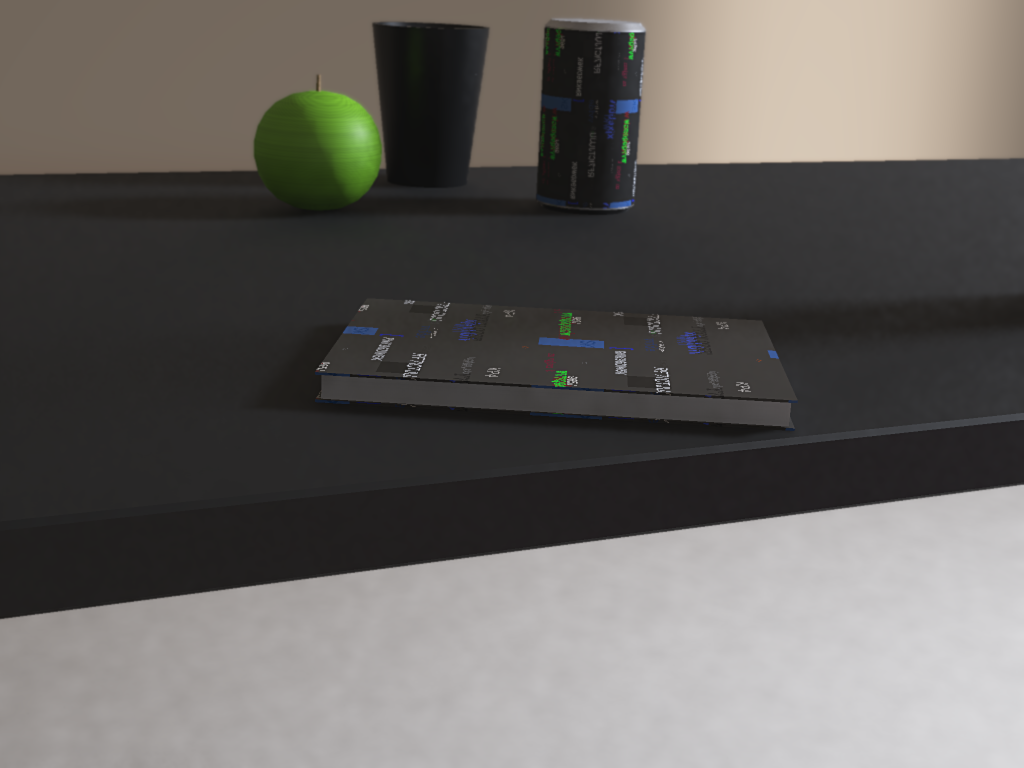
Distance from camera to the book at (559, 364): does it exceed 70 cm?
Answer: No.
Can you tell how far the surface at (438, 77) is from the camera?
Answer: It's 97.1 cm away.
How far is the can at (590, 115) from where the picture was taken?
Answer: 90.0 cm from the camera.
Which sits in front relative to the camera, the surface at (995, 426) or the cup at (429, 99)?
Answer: The surface at (995, 426), by the look of it.
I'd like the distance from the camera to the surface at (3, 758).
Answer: Its depth is about 188.6 cm.
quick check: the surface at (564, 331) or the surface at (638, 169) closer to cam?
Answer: The surface at (564, 331) is closer to the camera.
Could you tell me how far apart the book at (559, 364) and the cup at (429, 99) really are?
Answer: roughly 48.8 cm
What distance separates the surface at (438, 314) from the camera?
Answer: Estimated at 60.0 cm.
